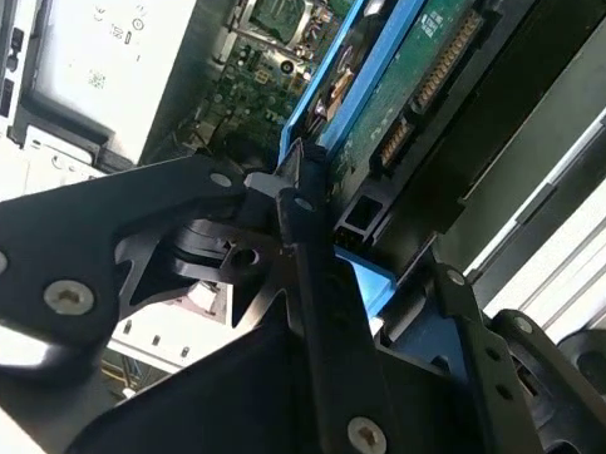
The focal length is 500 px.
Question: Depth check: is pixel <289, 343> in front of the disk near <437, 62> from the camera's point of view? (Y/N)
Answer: Y

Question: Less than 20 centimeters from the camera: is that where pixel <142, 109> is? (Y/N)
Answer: N

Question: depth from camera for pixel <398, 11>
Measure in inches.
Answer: Maybe 5.2 inches.

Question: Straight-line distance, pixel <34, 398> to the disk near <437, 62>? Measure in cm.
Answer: Around 9.4 centimeters.

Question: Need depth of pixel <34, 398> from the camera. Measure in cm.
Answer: 6.4 centimeters.

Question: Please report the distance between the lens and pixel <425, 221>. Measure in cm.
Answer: Maybe 11.9 centimeters.

